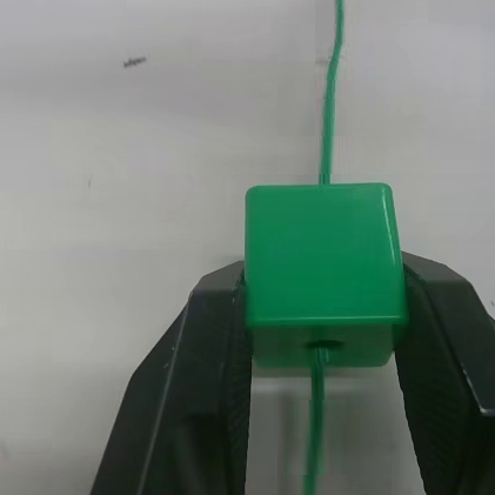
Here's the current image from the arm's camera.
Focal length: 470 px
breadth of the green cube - 3 cm
